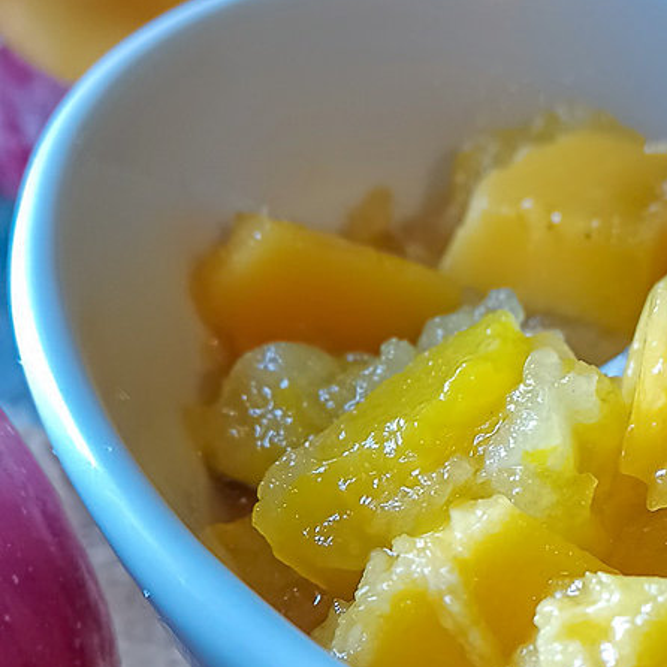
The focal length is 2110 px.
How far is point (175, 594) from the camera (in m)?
0.205
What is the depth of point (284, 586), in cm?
23.6
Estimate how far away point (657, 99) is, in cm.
31.2
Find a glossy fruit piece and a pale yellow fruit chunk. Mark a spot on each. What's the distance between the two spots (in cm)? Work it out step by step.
Glossy fruit piece: at (392, 453), depth ≈ 23.1 cm
Pale yellow fruit chunk: at (453, 606), depth ≈ 21.1 cm
Offset in the image plane ≈ 1.7 cm
Depth offset = 23.1 − 21.1 = 2.0 cm
Straight-line distance = √(offset in the image plane² + depth offset²) = √(1.7² + 2.0²) = 2.6 cm
